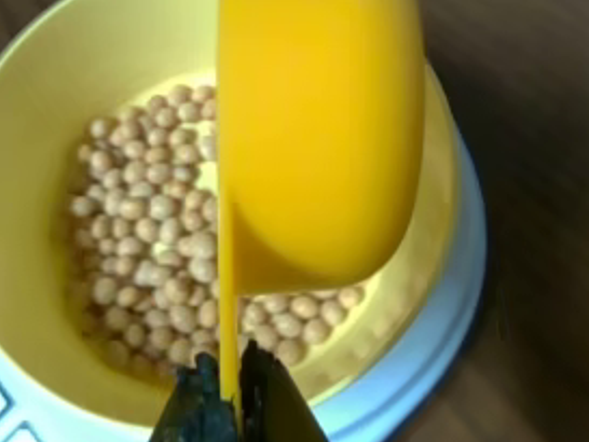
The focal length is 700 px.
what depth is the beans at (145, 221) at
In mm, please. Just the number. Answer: 190
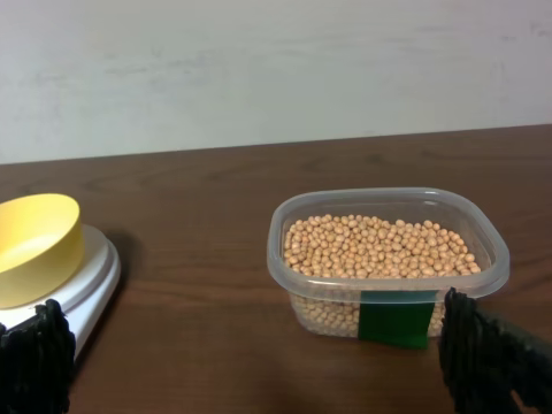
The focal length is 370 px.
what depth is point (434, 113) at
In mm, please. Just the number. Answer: 584
